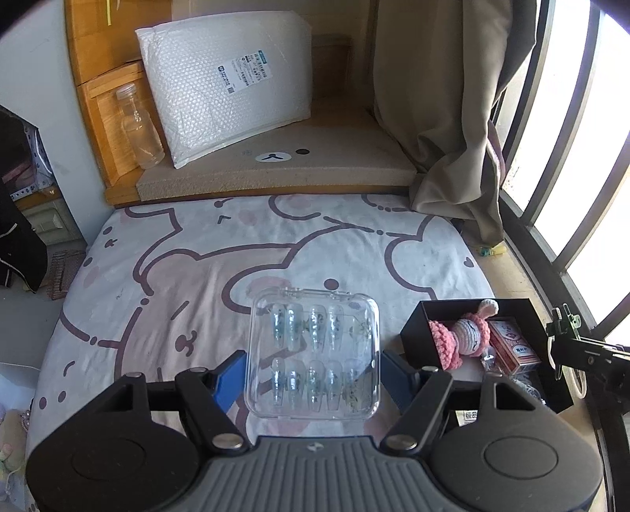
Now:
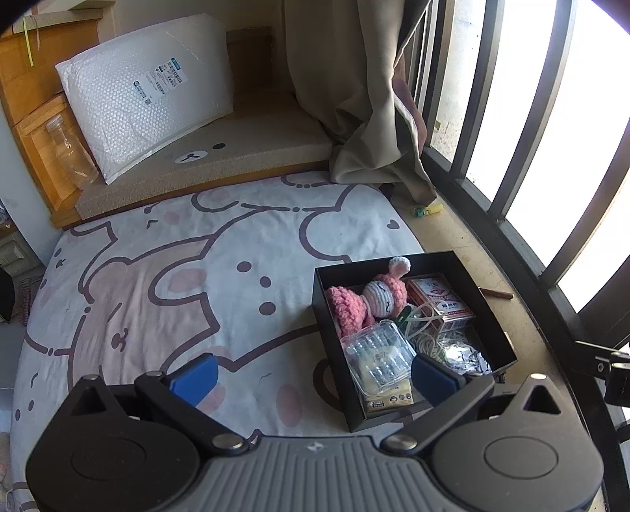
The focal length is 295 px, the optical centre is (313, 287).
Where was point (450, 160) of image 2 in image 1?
[521, 206]
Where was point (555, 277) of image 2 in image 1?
[605, 333]
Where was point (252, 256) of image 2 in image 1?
[340, 274]
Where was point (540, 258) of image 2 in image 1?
[593, 315]
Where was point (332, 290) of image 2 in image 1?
[430, 324]
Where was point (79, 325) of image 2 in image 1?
[133, 318]
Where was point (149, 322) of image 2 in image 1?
[224, 328]
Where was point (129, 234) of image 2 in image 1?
[198, 226]
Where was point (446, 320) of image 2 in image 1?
[520, 363]
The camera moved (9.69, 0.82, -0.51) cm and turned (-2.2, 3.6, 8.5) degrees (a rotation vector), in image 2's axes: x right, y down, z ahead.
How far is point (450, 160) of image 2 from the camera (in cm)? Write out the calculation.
Match in image 1: (521, 206)
Lens distortion: too large to triangulate
Estimated depth ≈ 53.3 cm
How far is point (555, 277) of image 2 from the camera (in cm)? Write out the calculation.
Match in image 1: (605, 333)
Lens distortion: too large to triangulate
Estimated depth ≈ 31.7 cm
